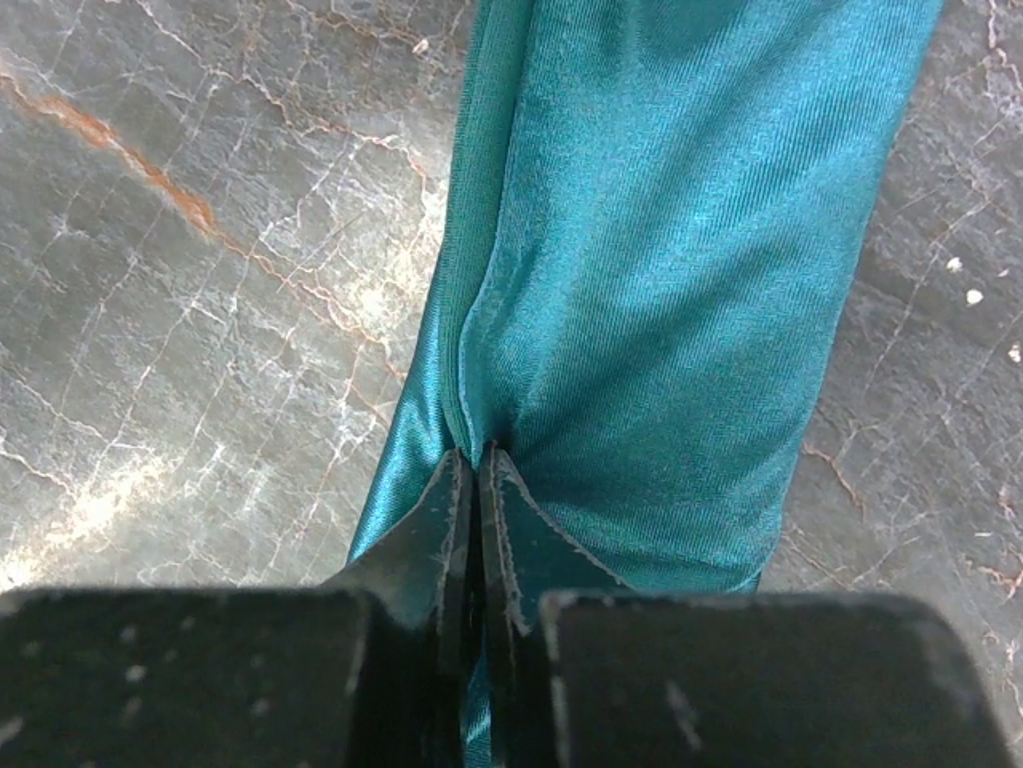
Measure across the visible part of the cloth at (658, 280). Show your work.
Real size ≈ 8.0 cm
Opposite edges: (444, 230), (835, 322)
Apparent size = sqrt((835 - 444)^2 + (322 - 230)^2) = 402 px
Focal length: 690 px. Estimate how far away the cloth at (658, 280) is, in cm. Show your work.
Depth = focal length * real size / apparent size = 690 * 8.0 / 402 = 13.7 cm
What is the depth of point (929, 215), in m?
0.13
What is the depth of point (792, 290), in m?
0.13
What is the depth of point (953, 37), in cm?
12.7
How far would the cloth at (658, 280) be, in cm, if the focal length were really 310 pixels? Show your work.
Depth = focal length * real size / apparent size = 310 * 8.0 / 402 = 6.2 cm
